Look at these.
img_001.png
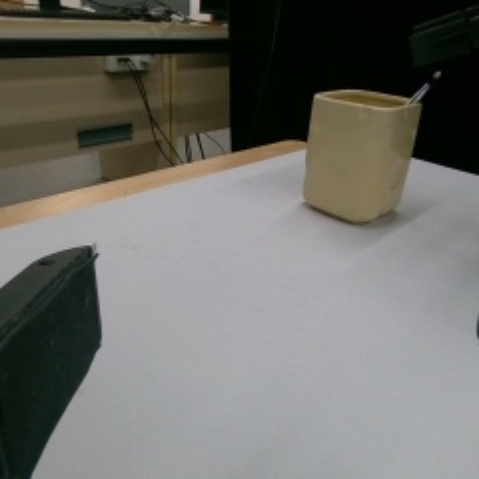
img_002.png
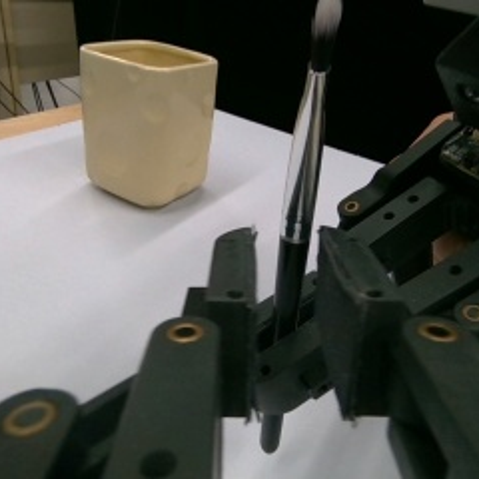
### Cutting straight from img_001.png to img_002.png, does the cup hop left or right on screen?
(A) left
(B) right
(A) left

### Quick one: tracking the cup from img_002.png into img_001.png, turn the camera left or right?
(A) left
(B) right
(B) right

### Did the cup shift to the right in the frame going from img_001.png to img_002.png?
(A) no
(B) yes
(A) no

